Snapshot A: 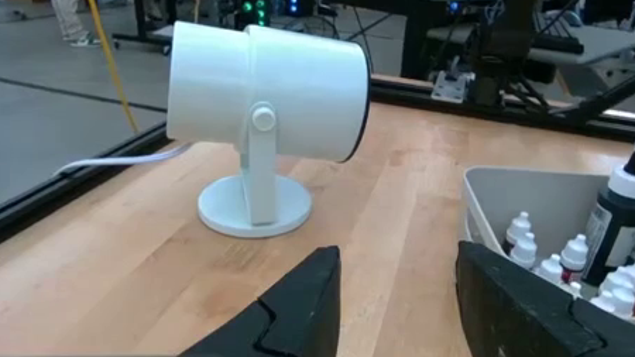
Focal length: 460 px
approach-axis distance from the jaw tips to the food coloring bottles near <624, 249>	0.201 m.
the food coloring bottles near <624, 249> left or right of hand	Right.
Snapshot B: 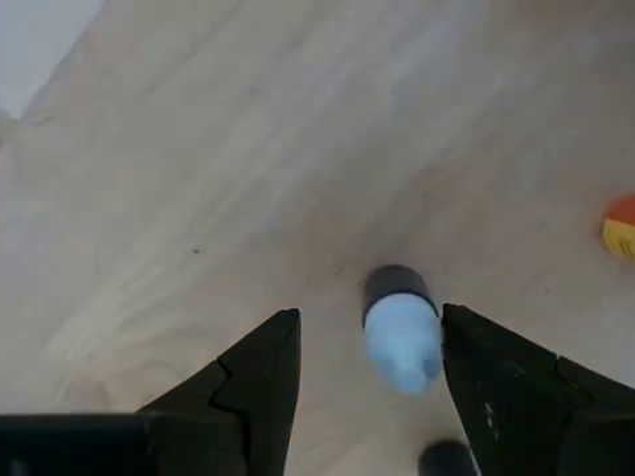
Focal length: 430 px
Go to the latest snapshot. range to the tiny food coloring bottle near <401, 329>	0.087 m.
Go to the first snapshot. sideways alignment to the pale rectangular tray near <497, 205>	0.110 m to the right.
